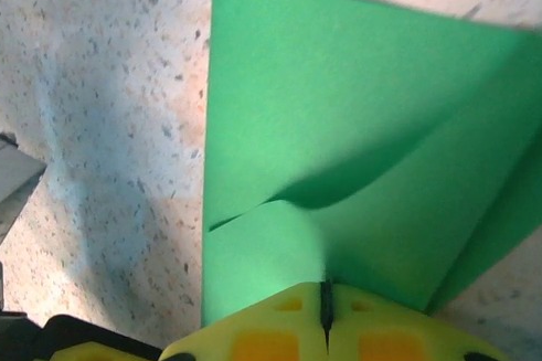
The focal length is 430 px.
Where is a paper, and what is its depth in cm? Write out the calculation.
Location: (391, 144)
Opposite edges: (431, 307), (445, 18)
Size in the image = sqrt((445 - 431)**2 + (307 - 18)**2) = 289 px
Actual size ~ 5.0 cm
Depth = focal length * actual size / size in the image = 430 * 5.0 / 289 = 7.4 cm
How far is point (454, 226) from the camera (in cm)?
7.1
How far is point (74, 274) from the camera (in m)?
0.19
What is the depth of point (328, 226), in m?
0.09
